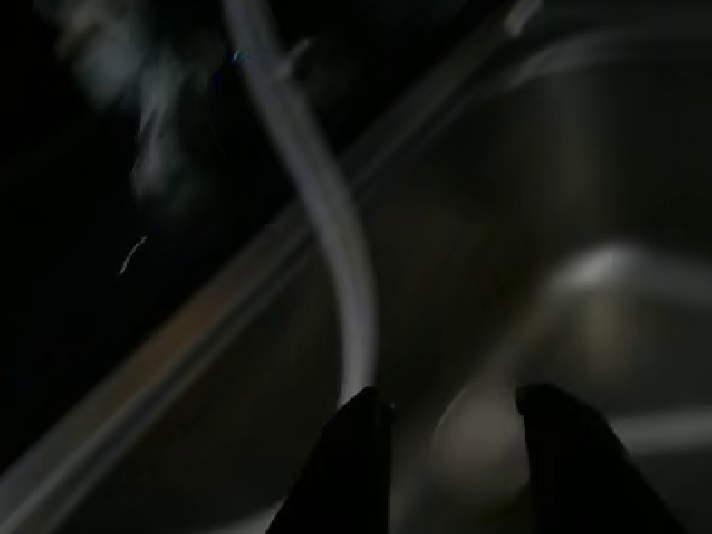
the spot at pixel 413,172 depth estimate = 43.4cm
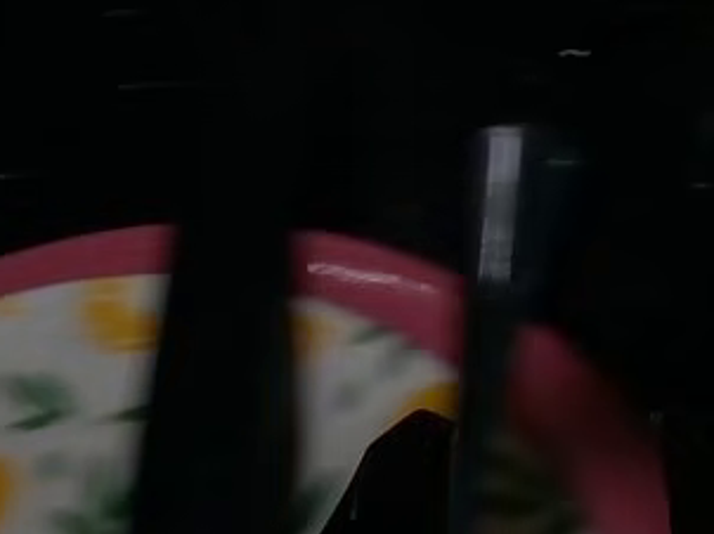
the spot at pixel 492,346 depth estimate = 15.3cm
